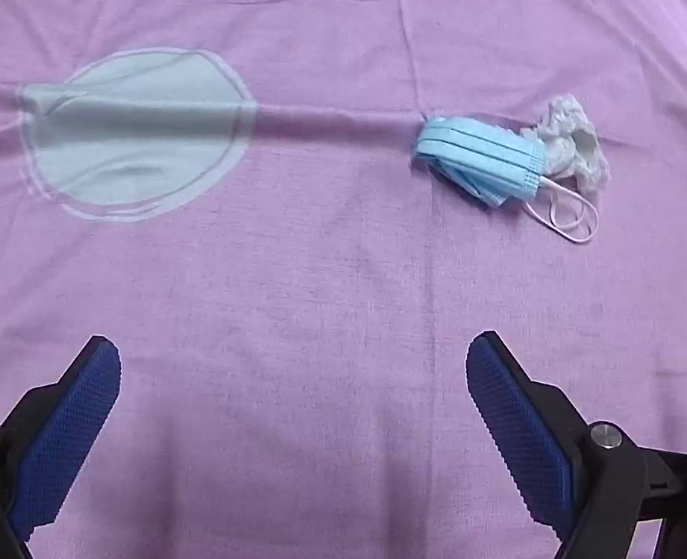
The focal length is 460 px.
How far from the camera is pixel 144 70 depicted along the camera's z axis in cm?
26.3

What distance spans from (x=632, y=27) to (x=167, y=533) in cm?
56.5

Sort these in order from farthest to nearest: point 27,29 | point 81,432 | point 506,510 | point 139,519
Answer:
1. point 27,29
2. point 506,510
3. point 139,519
4. point 81,432

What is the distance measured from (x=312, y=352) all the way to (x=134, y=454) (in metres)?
0.102

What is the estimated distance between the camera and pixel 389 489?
8.15 inches

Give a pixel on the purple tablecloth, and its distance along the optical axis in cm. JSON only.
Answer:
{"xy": [295, 110], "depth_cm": 25.4}

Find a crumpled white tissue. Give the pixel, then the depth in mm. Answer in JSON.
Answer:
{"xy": [571, 139], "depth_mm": 261}

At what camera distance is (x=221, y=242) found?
0.771 feet

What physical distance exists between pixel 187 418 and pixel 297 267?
0.095 m

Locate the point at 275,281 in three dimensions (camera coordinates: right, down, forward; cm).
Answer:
(-3.4, 0.1, 23.2)

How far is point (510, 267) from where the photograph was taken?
0.825ft

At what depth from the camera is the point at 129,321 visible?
8.46 inches

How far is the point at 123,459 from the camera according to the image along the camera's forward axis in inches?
7.61

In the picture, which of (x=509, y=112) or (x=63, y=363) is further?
(x=509, y=112)

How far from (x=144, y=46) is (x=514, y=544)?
1.277 feet

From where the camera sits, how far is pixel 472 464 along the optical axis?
0.706ft

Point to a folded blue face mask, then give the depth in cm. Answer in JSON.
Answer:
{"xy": [482, 163], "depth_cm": 23.7}

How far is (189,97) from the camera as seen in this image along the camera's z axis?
0.259m

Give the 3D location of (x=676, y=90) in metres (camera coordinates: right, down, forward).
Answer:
(0.330, -0.164, 0.330)

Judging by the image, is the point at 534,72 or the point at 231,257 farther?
the point at 534,72
